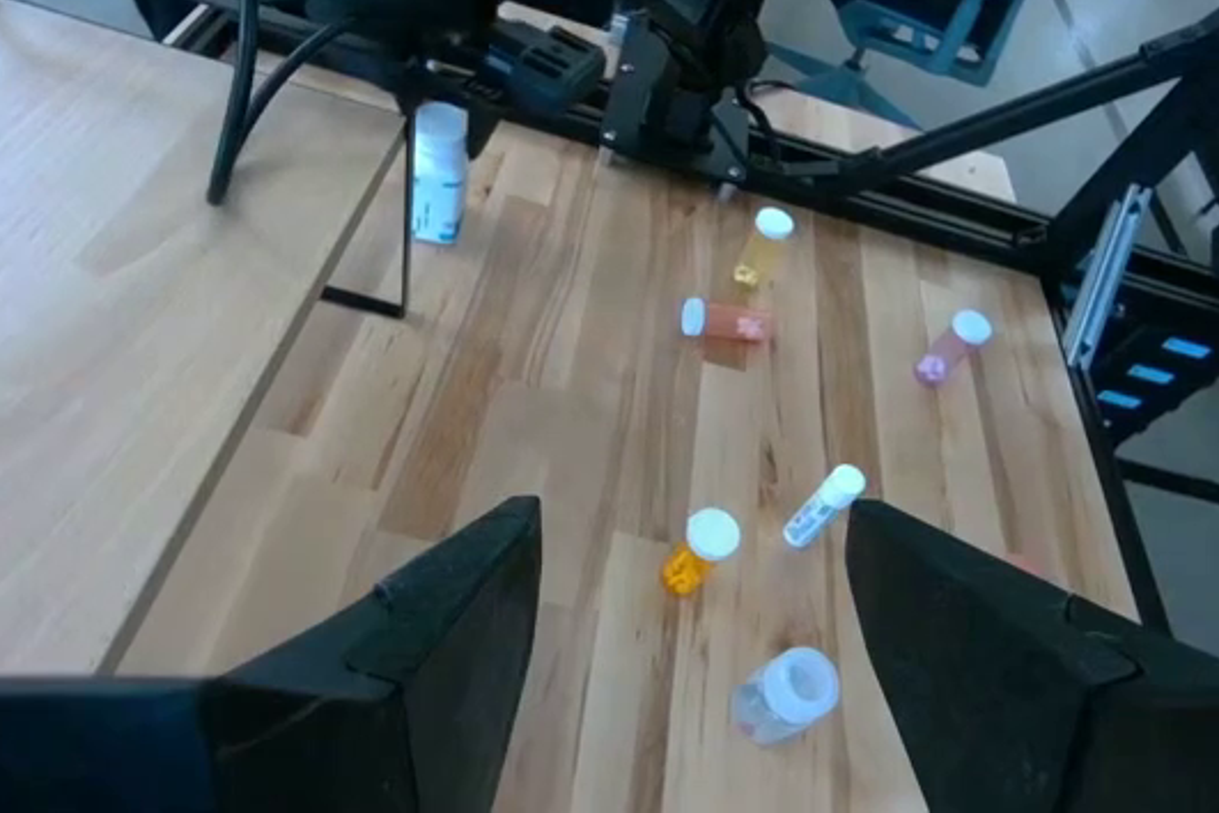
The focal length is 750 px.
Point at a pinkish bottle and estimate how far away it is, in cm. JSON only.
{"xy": [969, 329], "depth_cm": 52.5}
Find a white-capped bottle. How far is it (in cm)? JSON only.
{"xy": [811, 522], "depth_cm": 43.3}
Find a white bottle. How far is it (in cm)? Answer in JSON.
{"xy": [786, 697], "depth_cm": 34.3}
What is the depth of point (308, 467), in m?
0.41
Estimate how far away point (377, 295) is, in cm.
48.6
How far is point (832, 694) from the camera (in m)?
0.34
